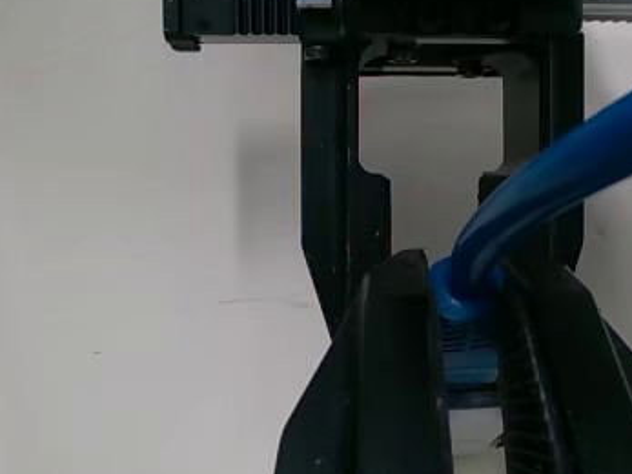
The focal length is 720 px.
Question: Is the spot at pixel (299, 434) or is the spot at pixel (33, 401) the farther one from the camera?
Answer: spot at pixel (33, 401)

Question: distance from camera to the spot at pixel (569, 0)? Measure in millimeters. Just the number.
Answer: 105

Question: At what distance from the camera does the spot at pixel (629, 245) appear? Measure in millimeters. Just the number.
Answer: 166

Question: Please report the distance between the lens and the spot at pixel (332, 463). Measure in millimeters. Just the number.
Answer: 64

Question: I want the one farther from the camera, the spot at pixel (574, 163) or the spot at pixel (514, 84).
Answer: spot at pixel (514, 84)

